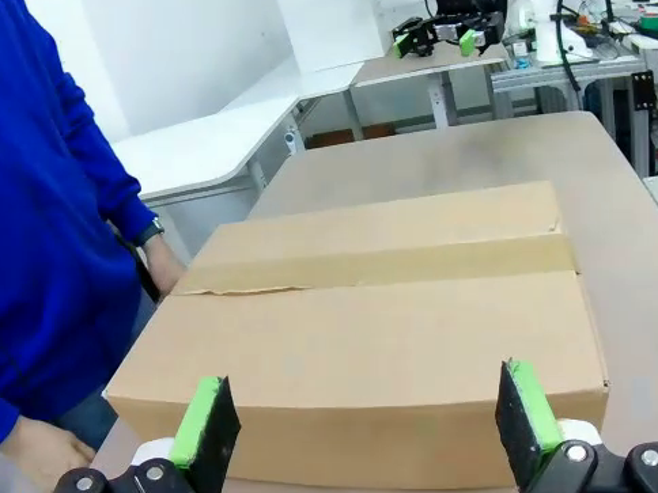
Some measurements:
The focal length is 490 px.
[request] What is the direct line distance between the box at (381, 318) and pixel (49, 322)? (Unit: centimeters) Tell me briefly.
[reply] About 42.3 cm, straight-line.
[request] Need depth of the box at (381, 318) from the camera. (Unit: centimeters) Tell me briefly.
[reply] 33.7 cm from the camera.
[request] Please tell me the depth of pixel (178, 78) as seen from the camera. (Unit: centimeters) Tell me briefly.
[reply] 203.8 cm, roughly.
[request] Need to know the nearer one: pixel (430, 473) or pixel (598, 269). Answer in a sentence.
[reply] Pixel (430, 473) is the nearer one.
